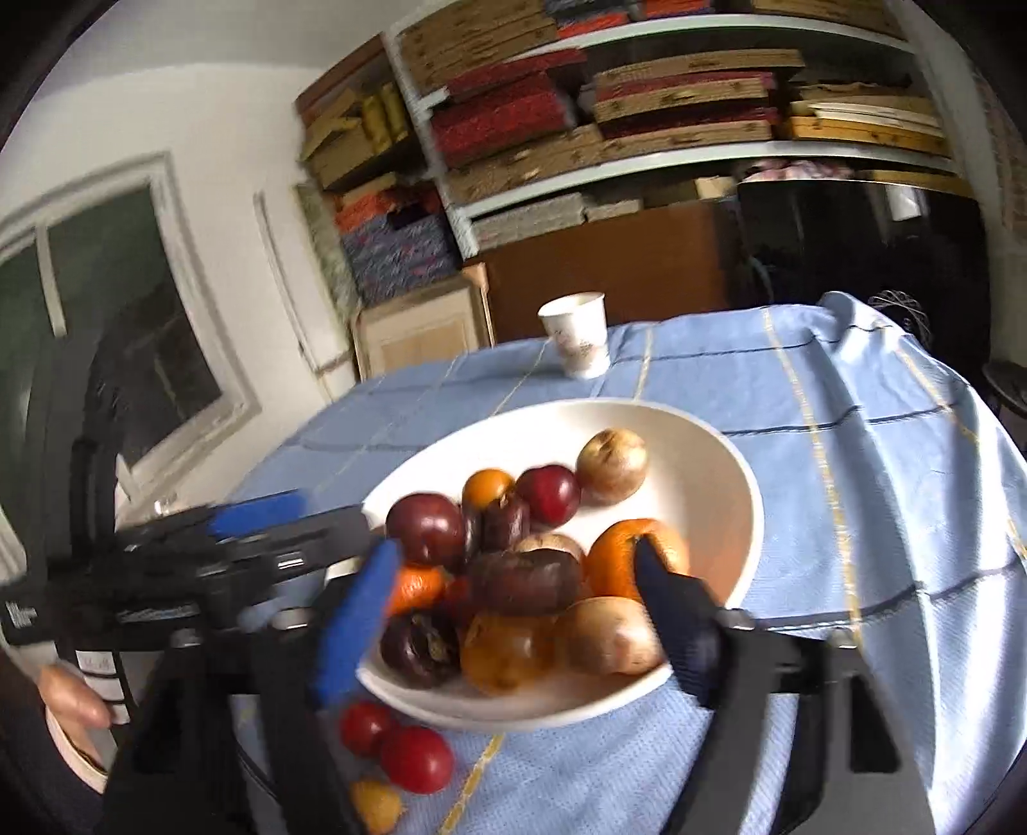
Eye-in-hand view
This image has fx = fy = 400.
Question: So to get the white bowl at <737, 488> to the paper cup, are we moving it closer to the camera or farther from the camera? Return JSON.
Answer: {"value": "farther"}

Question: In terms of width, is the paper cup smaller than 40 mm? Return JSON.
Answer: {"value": false}

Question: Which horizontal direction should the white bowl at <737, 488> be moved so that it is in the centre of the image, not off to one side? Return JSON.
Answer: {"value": "left"}

